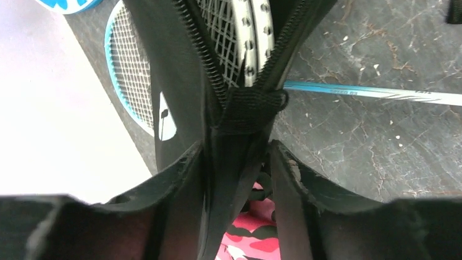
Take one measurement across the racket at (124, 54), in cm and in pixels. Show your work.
True size ~ 18.2 cm
Endpoints: (112, 11), (147, 132)
Size in pixels = sqrt((147 - 112)**2 + (132 - 11)**2) = 126 px
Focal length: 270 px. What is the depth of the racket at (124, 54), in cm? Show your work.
Depth = focal length * true size / size in pixels = 270 * 18.2 / 126 = 39.0 cm
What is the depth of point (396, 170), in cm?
22.5
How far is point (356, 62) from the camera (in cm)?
21.0
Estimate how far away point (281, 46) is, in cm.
11.1
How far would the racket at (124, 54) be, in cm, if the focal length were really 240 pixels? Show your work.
Depth = focal length * true size / size in pixels = 240 * 18.2 / 126 = 34.7 cm
